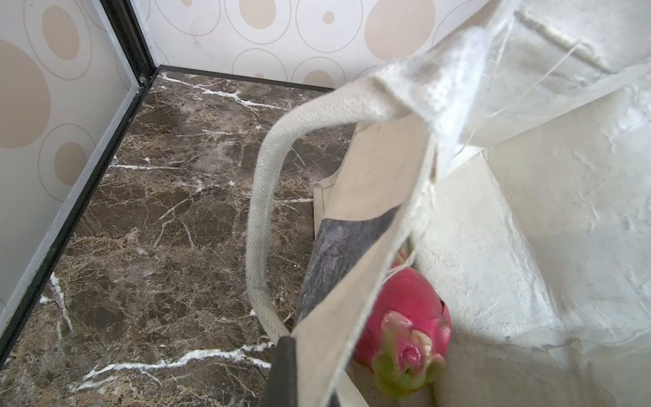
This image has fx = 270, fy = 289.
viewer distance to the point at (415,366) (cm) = 21.5
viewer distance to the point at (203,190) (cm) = 35.4
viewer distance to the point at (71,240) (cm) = 29.3
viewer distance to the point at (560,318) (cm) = 25.5
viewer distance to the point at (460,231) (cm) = 31.7
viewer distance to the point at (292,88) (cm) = 47.6
